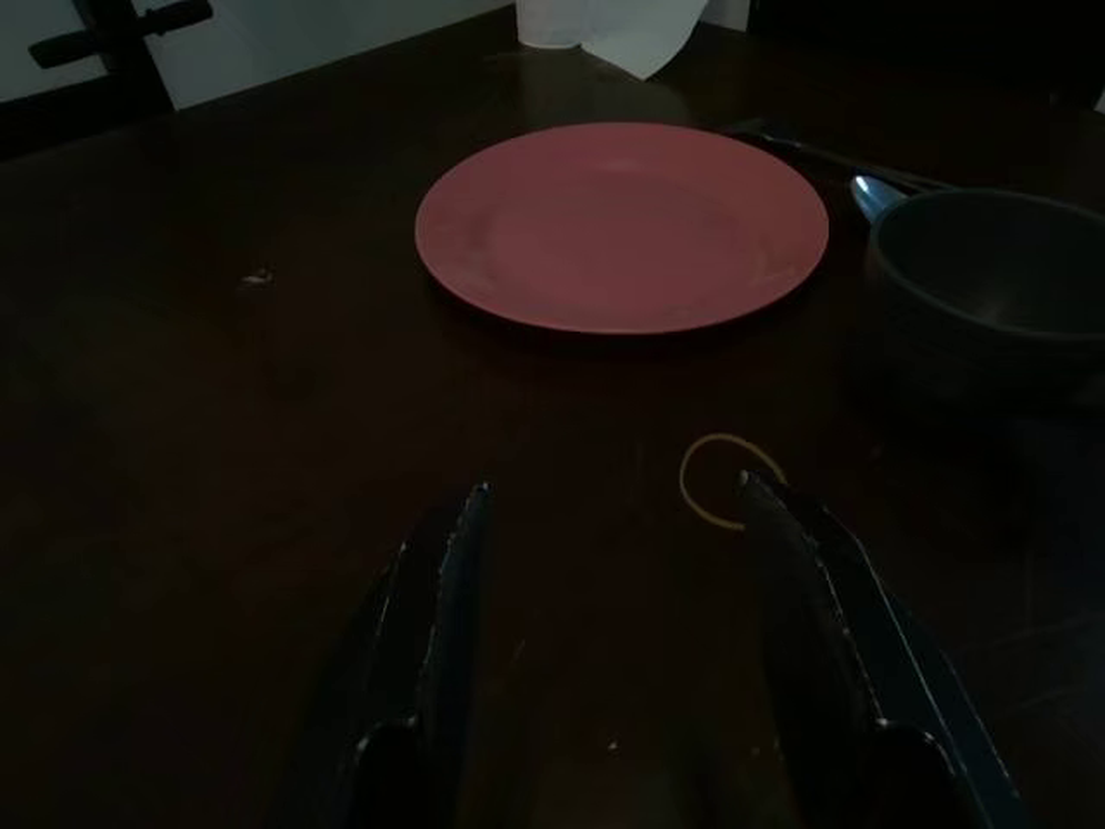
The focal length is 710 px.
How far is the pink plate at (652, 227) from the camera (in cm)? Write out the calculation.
True size ≈ 20.5 cm
Opposite edges: (416, 227), (827, 227)
Size in the image = 827 - 416 = 411 px
Depth = focal length * true size / size in the image = 710 * 20.5 / 411 = 35.4 cm
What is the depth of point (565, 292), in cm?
32.8
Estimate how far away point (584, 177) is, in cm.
41.1
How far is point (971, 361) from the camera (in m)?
0.24
